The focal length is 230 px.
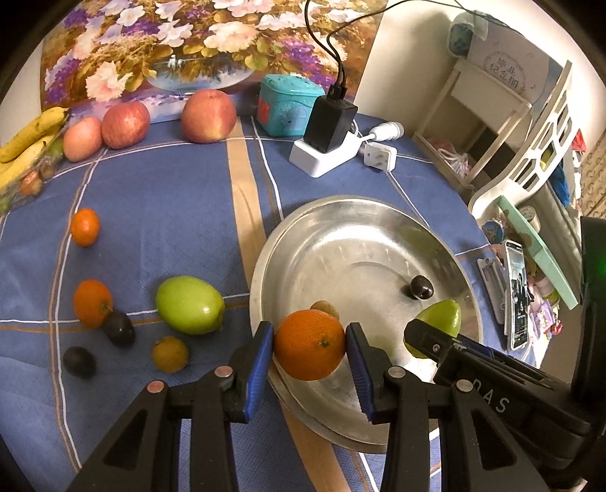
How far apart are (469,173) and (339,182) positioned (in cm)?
37.2

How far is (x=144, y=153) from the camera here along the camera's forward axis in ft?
0.724

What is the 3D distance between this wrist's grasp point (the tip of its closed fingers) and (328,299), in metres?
0.070

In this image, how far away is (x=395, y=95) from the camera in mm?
420

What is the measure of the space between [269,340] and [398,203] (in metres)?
0.271

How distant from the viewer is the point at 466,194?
436 millimetres

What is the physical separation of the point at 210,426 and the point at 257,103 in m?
0.411

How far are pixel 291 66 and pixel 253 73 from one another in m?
0.061

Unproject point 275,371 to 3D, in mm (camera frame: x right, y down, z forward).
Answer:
(-19, 62, 127)

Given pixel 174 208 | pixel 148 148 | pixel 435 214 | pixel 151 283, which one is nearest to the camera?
pixel 151 283

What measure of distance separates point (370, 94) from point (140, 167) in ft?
1.596

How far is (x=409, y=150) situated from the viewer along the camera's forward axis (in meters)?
0.424

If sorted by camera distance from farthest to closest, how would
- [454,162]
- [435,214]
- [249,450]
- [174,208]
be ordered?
[454,162], [435,214], [174,208], [249,450]

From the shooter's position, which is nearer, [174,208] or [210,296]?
[210,296]

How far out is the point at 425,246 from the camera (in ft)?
0.790

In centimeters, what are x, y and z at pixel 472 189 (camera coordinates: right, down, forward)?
(39.5, -18.3, 42.8)

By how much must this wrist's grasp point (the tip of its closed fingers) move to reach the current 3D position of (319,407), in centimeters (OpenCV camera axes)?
(0.9, 6.0, 0.5)

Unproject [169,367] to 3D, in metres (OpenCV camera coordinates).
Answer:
(-0.089, 0.066, 0.121)

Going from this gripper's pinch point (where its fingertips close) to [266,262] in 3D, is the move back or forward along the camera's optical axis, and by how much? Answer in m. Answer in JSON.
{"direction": "forward", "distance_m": 0.031}

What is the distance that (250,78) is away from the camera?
26.9cm

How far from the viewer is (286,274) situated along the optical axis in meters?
0.187

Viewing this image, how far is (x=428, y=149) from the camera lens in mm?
486

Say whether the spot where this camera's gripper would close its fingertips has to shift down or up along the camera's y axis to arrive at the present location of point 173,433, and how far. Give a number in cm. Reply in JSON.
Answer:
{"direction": "down", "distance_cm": 2.2}

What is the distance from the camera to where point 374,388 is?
0.071m

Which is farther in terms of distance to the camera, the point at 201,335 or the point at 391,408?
the point at 201,335

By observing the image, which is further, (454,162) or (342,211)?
(454,162)

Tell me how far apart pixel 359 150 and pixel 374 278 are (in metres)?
0.220
